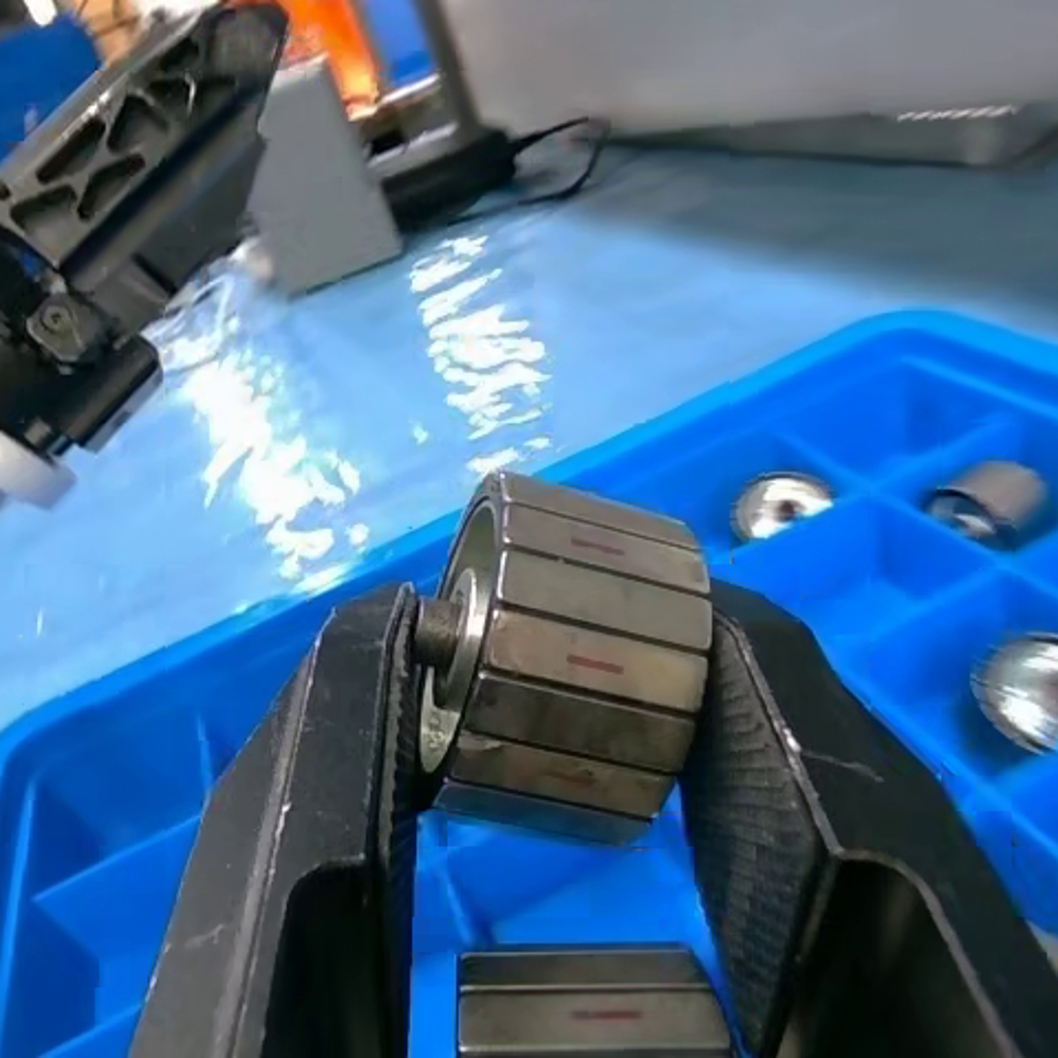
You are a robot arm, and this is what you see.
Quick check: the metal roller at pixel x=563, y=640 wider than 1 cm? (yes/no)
yes
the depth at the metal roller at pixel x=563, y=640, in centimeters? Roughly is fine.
8
